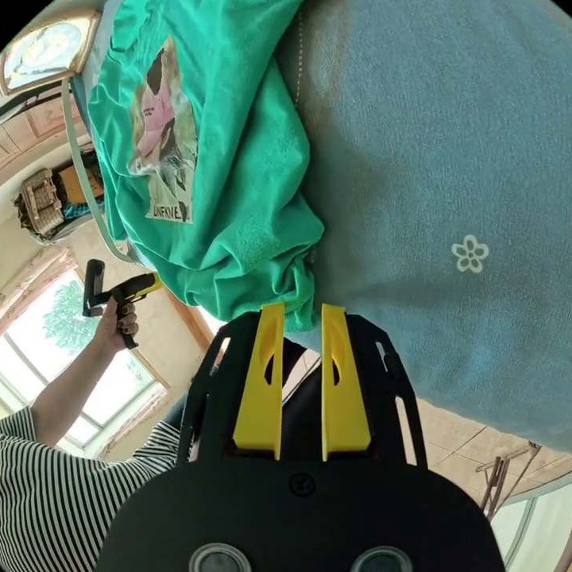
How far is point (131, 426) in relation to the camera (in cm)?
282.1

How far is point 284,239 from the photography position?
0.559ft

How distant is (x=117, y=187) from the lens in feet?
1.269

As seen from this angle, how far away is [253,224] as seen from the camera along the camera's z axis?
17.8cm

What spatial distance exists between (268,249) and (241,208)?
53mm

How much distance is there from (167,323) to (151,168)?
140.51 inches

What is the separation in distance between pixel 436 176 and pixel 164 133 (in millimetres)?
340

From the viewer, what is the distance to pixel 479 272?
10.9 cm

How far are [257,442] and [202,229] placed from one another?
233mm

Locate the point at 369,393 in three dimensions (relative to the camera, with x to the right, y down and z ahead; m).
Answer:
(0.029, 0.037, 0.068)

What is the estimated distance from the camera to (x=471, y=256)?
10.9 cm

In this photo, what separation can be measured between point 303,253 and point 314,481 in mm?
170

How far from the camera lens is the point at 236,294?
0.247m

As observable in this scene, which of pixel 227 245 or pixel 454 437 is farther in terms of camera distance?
pixel 454 437

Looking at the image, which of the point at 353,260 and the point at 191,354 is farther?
the point at 191,354

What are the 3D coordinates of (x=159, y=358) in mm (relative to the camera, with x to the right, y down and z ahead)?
(-2159, 1161, 3293)

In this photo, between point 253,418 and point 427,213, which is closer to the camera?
point 253,418

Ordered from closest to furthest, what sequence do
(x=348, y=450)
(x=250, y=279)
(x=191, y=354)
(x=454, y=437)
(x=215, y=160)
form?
(x=348, y=450), (x=215, y=160), (x=250, y=279), (x=454, y=437), (x=191, y=354)

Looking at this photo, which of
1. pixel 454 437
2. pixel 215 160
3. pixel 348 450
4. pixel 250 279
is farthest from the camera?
pixel 454 437

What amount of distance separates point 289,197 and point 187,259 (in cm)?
20.1

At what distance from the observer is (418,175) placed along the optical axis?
0.112 metres

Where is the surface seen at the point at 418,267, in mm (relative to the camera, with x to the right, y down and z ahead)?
(93, -15, 140)

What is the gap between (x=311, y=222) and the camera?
0.565 feet
